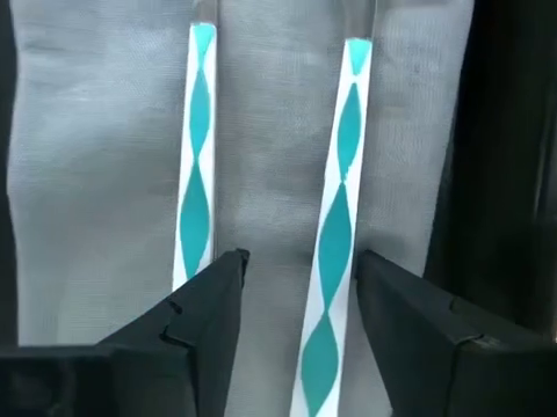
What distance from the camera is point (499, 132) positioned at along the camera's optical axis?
98 millimetres

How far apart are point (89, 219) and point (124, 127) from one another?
0.03 meters

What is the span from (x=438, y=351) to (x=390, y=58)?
0.07m

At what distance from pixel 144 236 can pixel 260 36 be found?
0.221ft

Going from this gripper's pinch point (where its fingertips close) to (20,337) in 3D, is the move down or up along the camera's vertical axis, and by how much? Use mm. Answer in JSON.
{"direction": "down", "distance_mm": 27}

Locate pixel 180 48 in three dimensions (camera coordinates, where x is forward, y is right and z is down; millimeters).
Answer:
(105, -27, -45)

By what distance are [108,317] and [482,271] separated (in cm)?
11.3

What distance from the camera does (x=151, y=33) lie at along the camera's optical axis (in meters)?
0.11

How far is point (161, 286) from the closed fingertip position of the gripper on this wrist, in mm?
46

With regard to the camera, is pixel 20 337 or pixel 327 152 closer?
pixel 327 152

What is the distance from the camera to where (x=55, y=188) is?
11.2 cm

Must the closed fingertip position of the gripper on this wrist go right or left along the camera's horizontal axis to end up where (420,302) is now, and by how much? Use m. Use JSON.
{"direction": "right", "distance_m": 0.019}

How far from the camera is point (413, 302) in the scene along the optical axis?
75 mm

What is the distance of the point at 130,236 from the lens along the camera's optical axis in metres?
0.12

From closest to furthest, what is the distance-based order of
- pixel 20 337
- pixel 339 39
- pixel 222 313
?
1. pixel 222 313
2. pixel 339 39
3. pixel 20 337

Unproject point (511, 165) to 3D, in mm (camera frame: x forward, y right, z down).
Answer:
(97, 60, -11)

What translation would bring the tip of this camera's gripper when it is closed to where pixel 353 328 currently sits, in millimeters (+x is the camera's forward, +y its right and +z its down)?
(0, 13, 16)

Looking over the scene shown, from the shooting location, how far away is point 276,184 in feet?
0.35

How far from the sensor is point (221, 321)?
7.5 centimetres

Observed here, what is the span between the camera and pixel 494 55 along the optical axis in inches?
3.80

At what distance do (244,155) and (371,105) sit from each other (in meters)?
0.04

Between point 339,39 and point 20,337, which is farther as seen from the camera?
point 20,337

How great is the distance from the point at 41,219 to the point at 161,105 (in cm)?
5.3

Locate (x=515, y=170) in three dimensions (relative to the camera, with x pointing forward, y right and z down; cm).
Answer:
(9.7, 6.1, -1.0)

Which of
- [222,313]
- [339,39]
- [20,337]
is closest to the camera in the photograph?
[222,313]

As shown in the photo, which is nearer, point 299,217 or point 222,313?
point 222,313

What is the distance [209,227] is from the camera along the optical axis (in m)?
0.11
